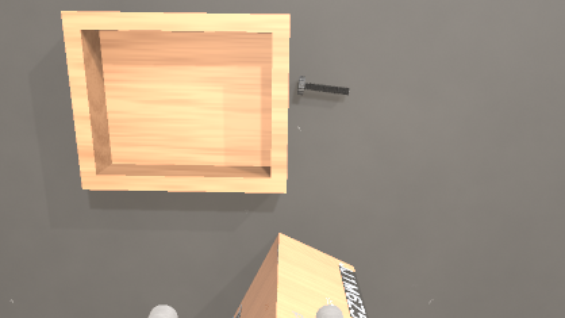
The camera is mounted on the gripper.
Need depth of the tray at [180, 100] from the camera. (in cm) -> Around 21.7 centimeters.
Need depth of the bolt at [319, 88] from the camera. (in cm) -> Around 21.2 centimeters.
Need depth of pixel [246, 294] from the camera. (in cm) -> Around 24.9 centimeters.
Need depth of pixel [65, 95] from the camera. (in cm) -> Around 22.0 centimeters.
